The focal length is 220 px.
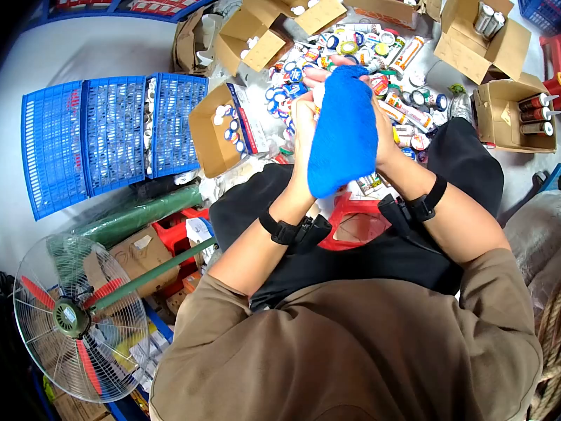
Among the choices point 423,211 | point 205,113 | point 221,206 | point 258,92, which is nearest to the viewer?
point 423,211

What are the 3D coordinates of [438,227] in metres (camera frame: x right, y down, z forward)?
(0.224, 0.025, 0.249)

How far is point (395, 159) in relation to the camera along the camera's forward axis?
23.9 centimetres

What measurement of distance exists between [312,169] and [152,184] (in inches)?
55.16

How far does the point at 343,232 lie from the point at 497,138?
90.1 centimetres

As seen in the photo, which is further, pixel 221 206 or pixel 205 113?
pixel 205 113

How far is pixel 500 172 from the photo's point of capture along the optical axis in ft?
0.771

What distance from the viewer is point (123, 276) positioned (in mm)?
778

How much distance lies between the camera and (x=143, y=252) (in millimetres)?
1087

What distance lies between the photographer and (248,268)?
0.325 meters

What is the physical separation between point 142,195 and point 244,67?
1043mm

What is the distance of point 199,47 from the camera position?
3.667 feet

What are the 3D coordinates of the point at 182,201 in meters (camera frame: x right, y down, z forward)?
(-0.719, -0.066, 1.466)

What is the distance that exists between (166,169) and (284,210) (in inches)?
49.67

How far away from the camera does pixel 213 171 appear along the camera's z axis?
48.58 inches

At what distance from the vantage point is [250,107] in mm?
1094

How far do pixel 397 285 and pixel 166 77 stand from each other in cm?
148.8

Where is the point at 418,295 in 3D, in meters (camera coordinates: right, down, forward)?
(0.174, 0.111, 0.221)

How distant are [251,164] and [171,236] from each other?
73.7 cm

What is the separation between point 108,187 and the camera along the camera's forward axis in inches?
38.59

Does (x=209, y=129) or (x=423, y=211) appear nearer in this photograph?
(x=423, y=211)

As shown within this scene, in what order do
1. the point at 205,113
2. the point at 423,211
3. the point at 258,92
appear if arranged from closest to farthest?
the point at 423,211, the point at 258,92, the point at 205,113

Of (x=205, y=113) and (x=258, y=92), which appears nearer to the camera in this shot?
(x=258, y=92)
